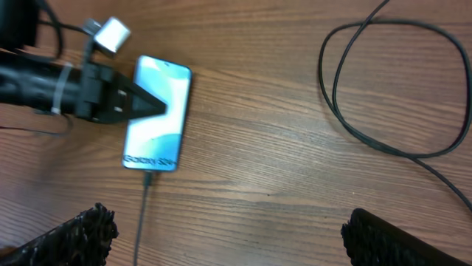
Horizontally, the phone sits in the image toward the left.
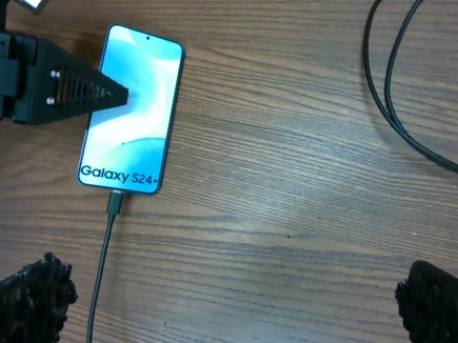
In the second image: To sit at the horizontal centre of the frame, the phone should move right.
